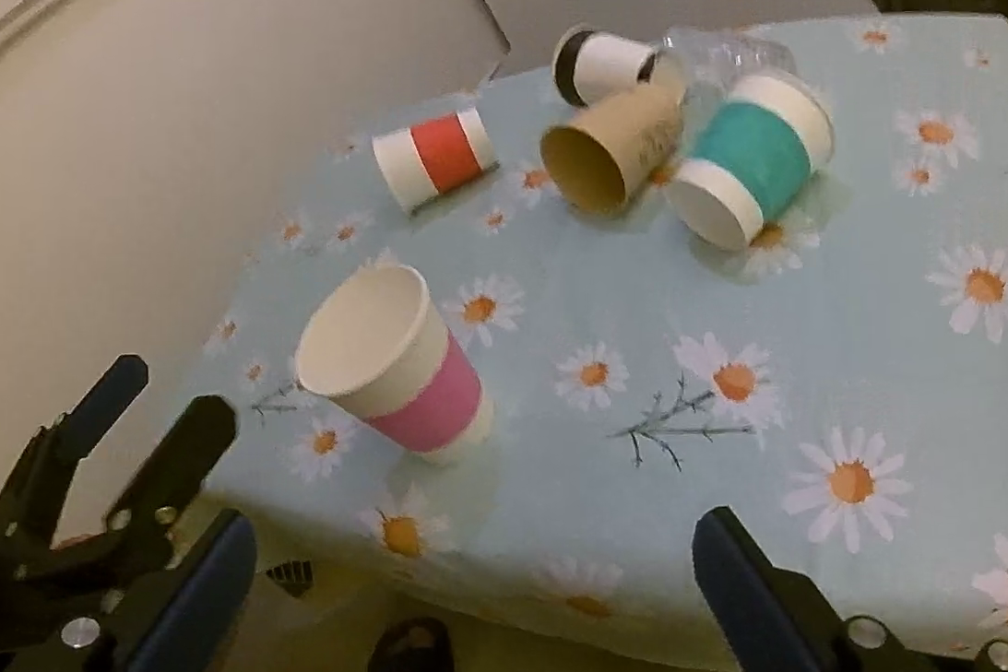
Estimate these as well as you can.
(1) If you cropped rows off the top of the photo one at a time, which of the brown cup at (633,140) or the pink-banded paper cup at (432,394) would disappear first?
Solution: The brown cup.
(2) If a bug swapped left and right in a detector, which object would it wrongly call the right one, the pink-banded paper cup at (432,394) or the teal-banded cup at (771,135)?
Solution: The pink-banded paper cup.
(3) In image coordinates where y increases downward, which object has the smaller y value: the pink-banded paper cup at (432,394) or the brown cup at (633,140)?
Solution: The brown cup.
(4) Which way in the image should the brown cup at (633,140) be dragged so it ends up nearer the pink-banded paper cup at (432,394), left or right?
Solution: Left.
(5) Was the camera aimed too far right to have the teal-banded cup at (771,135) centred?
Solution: No.
